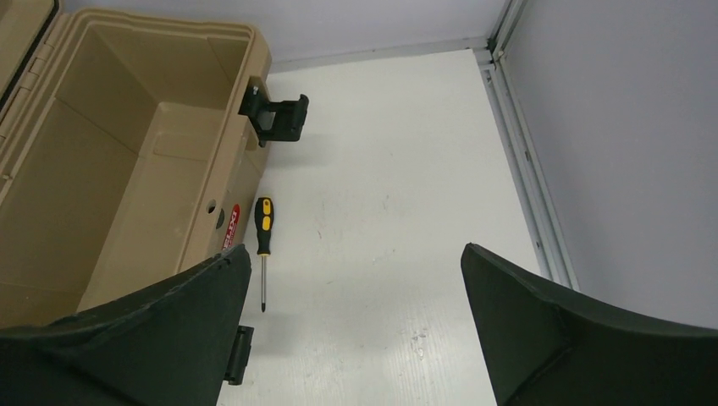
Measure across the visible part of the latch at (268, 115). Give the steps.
True size ≈ 7.1 cm
Edge pixels: (241, 106), (302, 127)
Apparent size = √((302 − 241)² + (127 − 106)²) = 65 px
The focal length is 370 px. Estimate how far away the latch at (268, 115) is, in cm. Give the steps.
Distance = focal length × true size ÷ apparent size = 370 × 7.1 ÷ 65 = 40.4 cm
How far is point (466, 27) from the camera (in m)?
0.598
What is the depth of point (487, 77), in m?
0.614
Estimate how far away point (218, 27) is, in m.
0.423
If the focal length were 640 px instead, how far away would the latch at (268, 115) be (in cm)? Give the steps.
Distance = focal length × true size ÷ apparent size = 640 × 7.1 ÷ 65 = 69.9 cm
